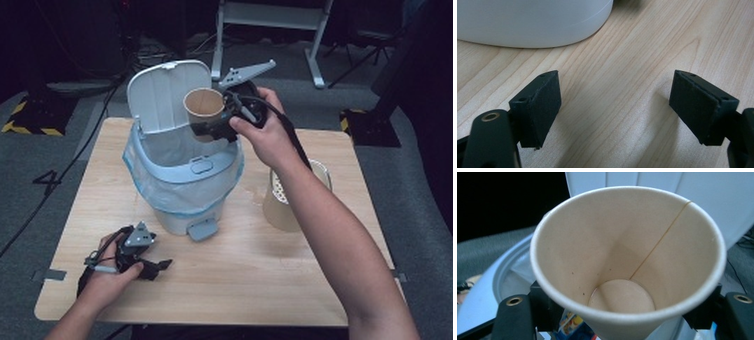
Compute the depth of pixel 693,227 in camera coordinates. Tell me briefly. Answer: Relative to the camera, pixel 693,227 sits at a depth of 7.5 cm.
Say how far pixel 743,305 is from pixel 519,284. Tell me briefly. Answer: From pixel 743,305 to pixel 519,284 it is 19.0 cm.
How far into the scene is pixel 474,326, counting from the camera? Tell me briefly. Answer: Pixel 474,326 lies at roughly 11.5 cm from the camera.
